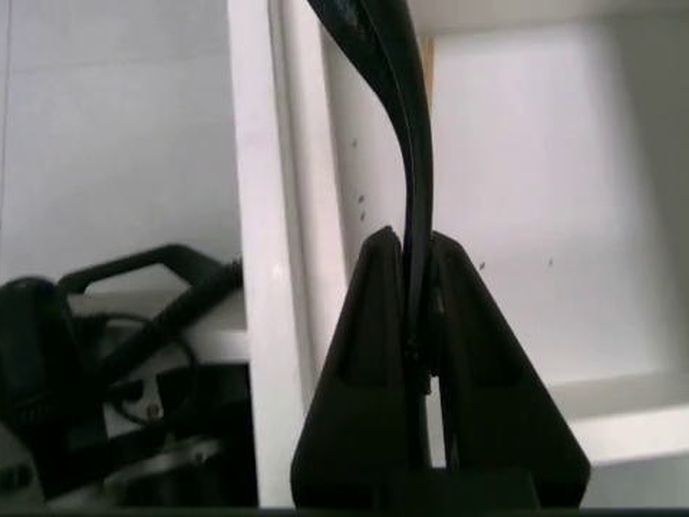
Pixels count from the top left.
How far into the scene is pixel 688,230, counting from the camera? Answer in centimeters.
32.0 cm

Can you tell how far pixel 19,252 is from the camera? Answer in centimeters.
76.7 cm

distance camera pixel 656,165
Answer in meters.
0.331 m

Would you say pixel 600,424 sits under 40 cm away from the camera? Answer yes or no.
yes

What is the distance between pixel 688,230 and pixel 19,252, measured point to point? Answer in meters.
0.879 m

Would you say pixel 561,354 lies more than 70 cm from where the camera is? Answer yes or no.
no

